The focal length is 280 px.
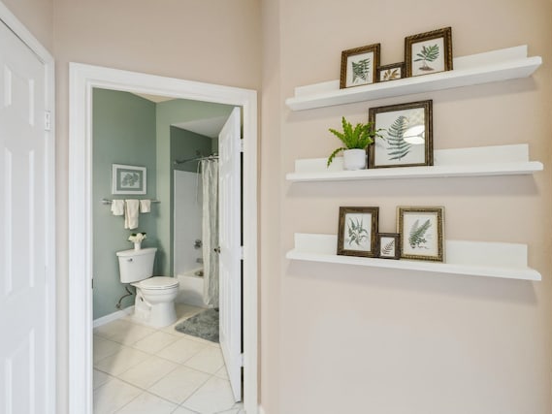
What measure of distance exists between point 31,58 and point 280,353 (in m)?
1.84

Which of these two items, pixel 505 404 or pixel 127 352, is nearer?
pixel 505 404

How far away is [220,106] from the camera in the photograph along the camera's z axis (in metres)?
3.42

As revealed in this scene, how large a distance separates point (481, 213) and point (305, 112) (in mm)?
924

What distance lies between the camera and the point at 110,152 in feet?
10.8

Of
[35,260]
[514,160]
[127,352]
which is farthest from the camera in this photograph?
[127,352]

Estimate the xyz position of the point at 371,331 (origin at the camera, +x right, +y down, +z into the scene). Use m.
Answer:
(0.45, 0.59, 1.31)

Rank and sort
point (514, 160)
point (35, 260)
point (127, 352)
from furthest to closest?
1. point (127, 352)
2. point (35, 260)
3. point (514, 160)

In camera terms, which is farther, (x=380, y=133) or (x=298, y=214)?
(x=298, y=214)

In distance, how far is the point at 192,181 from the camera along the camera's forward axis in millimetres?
4217

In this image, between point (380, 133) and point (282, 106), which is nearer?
point (380, 133)

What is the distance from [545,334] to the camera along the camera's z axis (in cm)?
103

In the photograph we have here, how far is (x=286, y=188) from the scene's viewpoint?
4.96 feet

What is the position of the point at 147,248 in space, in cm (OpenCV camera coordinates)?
(-163, 53, 364)

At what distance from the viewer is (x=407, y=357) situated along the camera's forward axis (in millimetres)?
1239

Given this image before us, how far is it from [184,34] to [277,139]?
33.8 inches

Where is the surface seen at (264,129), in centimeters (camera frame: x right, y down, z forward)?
(-7, -48, 175)

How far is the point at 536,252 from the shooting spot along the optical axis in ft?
3.41

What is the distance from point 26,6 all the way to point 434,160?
6.12 ft

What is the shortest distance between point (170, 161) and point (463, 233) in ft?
11.6

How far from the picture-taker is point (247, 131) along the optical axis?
178cm

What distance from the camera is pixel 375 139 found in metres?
1.25

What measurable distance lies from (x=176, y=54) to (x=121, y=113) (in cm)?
215
